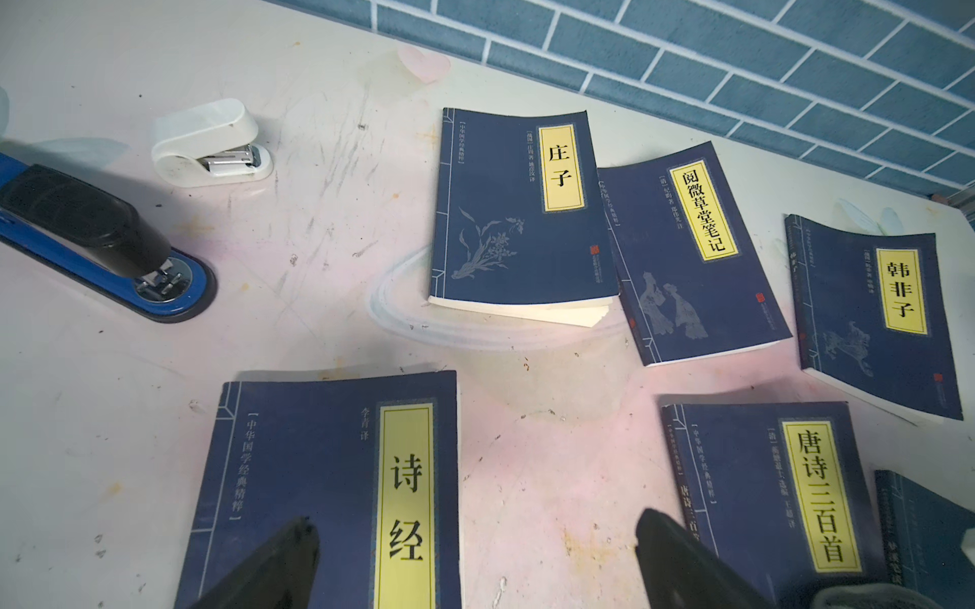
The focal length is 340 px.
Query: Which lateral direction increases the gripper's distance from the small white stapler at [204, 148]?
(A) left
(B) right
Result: (B) right
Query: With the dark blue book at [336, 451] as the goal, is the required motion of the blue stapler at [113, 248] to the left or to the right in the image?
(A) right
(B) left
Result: (A) right
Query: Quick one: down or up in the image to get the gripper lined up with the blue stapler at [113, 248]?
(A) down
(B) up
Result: (B) up
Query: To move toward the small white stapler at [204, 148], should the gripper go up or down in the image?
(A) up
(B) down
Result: (A) up
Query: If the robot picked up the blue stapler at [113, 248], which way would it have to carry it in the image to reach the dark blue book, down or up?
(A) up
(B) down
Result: (B) down
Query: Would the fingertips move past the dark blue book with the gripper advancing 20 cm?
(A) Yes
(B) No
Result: (A) Yes
